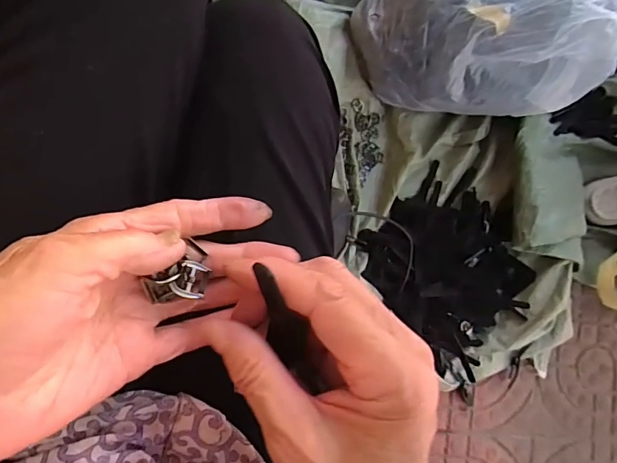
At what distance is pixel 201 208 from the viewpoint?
0.711 ft

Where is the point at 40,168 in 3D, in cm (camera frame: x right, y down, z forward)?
(-13.3, -3.1, 20.2)

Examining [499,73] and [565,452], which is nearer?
[499,73]

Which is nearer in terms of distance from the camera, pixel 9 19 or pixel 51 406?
pixel 51 406

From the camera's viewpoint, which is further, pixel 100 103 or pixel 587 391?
pixel 587 391

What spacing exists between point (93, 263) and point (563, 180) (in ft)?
2.59

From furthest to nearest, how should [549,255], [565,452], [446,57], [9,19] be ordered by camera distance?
[565,452]
[549,255]
[446,57]
[9,19]

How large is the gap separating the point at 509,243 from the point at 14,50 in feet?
2.44

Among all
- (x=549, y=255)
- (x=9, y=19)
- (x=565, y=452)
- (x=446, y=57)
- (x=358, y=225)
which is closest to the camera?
(x=9, y=19)

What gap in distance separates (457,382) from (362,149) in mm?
404

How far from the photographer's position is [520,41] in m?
0.58

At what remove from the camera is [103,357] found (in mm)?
185

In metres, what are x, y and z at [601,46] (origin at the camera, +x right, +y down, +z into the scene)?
(0.332, -0.218, 0.580)

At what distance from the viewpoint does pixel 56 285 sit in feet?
0.50

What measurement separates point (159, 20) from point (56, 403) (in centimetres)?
19.3

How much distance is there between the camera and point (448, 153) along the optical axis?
2.494 feet

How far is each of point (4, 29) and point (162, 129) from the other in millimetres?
92

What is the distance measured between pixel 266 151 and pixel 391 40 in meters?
0.46

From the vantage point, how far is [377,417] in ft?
0.58

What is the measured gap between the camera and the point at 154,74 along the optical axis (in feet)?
0.76

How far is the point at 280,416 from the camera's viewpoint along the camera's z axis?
7.26 inches

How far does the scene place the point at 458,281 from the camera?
755 millimetres

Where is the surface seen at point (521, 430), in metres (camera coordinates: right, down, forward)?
(0.350, 0.336, 0.859)
